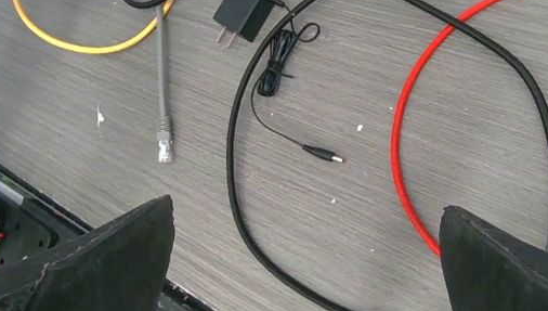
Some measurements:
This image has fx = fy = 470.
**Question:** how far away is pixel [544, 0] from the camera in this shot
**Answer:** 32.9 centimetres

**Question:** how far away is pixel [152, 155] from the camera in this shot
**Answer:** 46.1 centimetres

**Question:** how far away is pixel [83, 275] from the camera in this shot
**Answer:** 9.7 centimetres

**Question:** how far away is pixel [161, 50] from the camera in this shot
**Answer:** 47.5 centimetres

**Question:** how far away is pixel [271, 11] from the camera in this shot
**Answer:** 42.9 centimetres

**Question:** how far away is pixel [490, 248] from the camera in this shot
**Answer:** 10.2 centimetres

